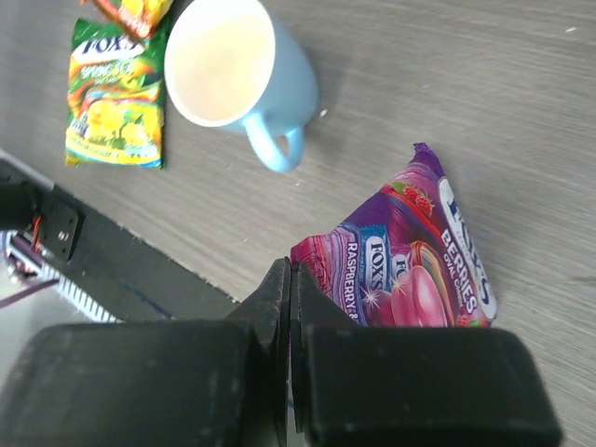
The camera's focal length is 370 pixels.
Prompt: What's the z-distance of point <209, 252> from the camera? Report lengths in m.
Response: 0.361 metres or so.

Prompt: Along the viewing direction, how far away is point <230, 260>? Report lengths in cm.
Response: Approximately 35.1 centimetres.

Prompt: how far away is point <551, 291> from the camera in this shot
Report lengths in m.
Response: Looks like 0.243 metres.

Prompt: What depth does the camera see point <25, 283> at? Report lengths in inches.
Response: Estimated at 19.0 inches.

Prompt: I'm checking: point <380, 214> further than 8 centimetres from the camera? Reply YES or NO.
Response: YES

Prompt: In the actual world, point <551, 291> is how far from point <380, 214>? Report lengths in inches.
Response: approx 6.2 inches

